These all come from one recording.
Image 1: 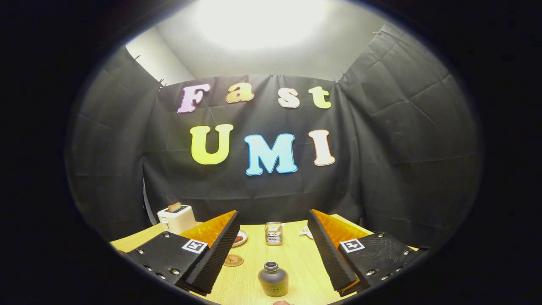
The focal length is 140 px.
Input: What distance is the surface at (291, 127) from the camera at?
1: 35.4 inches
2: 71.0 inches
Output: 1
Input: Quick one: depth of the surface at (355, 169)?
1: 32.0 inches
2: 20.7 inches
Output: 1
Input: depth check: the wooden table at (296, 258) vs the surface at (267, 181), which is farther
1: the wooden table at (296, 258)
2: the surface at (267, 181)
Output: 2
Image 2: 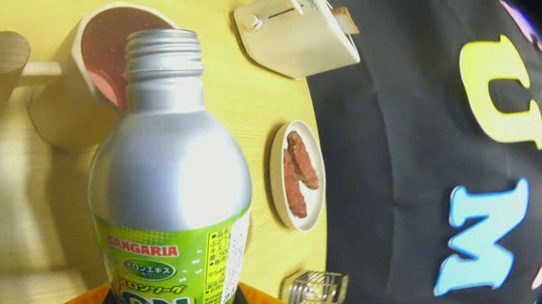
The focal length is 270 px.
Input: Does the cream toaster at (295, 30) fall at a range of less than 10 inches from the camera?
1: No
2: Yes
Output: 1
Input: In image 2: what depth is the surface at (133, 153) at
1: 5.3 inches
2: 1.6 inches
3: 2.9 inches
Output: 3
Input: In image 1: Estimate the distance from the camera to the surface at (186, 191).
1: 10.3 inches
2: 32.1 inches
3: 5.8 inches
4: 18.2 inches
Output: 2
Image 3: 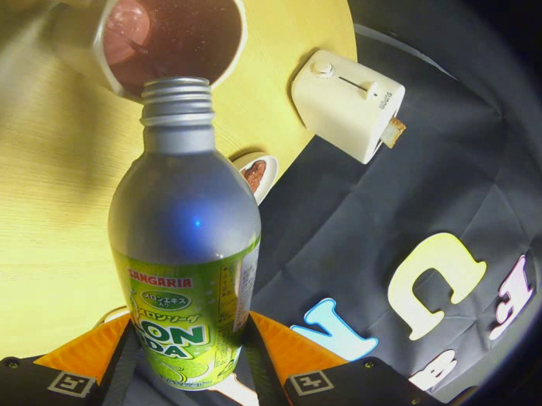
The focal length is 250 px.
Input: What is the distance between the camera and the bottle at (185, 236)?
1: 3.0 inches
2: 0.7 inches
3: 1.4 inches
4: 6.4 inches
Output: 1
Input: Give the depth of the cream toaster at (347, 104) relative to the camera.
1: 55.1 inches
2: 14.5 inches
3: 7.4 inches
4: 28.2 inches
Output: 2
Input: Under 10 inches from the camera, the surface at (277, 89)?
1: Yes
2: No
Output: 2
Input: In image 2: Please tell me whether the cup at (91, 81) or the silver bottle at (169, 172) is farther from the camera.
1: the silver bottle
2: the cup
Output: 2
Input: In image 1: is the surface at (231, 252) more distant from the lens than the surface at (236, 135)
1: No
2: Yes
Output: 1
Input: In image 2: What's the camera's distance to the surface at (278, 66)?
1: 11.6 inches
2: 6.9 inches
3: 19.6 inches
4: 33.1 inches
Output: 3
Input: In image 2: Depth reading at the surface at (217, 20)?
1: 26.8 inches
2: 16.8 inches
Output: 2
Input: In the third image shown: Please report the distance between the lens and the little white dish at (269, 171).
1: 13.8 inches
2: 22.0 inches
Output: 2
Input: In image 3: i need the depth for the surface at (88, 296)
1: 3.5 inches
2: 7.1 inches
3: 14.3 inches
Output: 3
